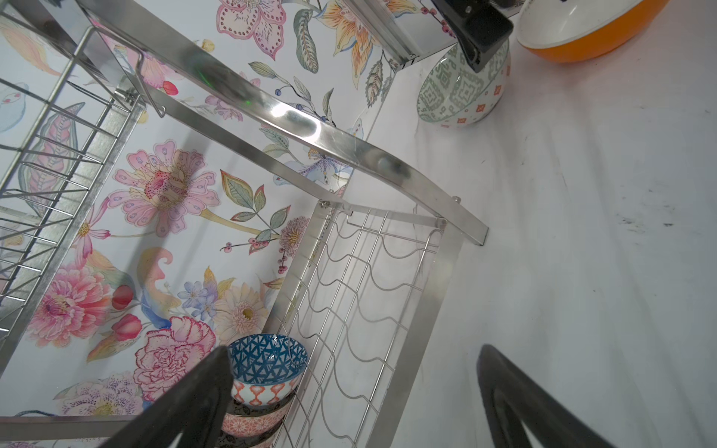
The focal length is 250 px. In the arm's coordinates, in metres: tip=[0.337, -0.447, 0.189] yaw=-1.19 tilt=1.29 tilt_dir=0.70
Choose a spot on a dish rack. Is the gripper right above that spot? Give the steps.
Dish rack: at (359, 310)
Going straight down, the gripper lands at: (531, 397)
Gap right in the image ≈ -0.180 m
Gap up in the image ≈ 0.108 m
Image right, in the arm's axes = (cos(yaw), sin(yaw)) = (cos(-1.19), sin(-1.19)) = (0.372, -0.928)
Image up, in the arm's axes = (-sin(yaw), cos(yaw)) = (0.928, 0.372)
Move = gap right × image right + gap up × image up = -0.180 × (0.372, -0.928) + 0.108 × (0.928, 0.372) = (0.033, 0.207) m
Goal = tip + move = (0.337, -0.447) + (0.033, 0.207) = (0.370, -0.240) m
Distance to move = √(0.033² + 0.207²) = 0.210 m
Lined up (within 0.02 m)? 0.210 ≥ 0.02, so no
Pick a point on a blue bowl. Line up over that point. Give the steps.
Blue bowl: at (267, 358)
Going straight down, the gripper lands at: (531, 397)
Gap right in the image ≈ -0.313 m
Gap up in the image ≈ 0.062 m
Image right, in the arm's axes = (cos(yaw), sin(yaw)) = (cos(-1.19), sin(-1.19)) = (0.372, -0.928)
Image up, in the arm's axes = (-sin(yaw), cos(yaw)) = (0.928, 0.372)
Move = gap right × image right + gap up × image up = -0.313 × (0.372, -0.928) + 0.062 × (0.928, 0.372) = (-0.059, 0.314) m
Goal = tip + move = (0.337, -0.447) + (-0.059, 0.314) = (0.278, -0.133) m
Distance to move = √((-0.059)² + 0.314²) = 0.319 m
Lined up to begin with (within 0.02 m)? 0.319 ≥ 0.02, so no
